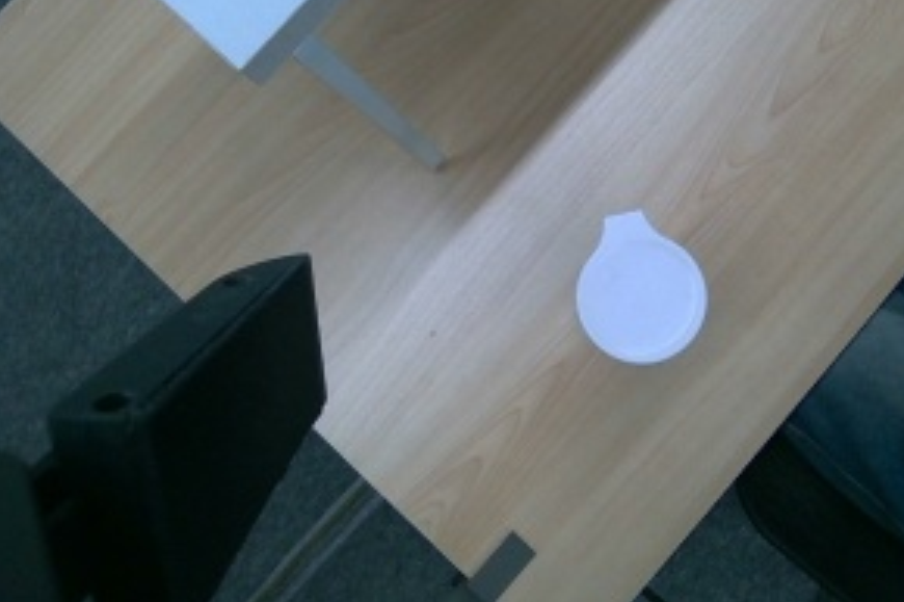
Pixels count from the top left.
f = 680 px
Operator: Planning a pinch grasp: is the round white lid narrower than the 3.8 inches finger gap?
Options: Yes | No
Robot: Yes
